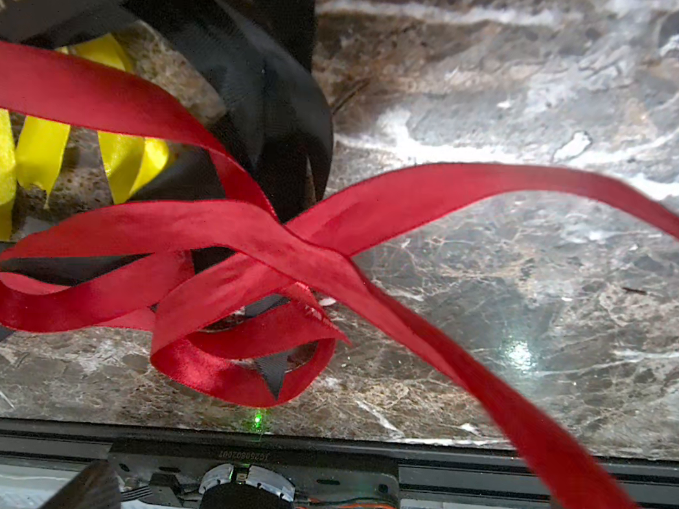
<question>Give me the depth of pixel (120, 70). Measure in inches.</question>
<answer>Roughly 5.1 inches from the viewpoint.</answer>
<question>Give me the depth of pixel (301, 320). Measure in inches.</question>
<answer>Roughly 7.7 inches from the viewpoint.</answer>
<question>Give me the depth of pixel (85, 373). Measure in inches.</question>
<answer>Roughly 10.4 inches from the viewpoint.</answer>
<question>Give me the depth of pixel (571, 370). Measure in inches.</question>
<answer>Roughly 8.3 inches from the viewpoint.</answer>
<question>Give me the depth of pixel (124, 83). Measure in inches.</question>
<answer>Roughly 5.0 inches from the viewpoint.</answer>
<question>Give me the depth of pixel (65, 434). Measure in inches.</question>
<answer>Roughly 12.2 inches from the viewpoint.</answer>
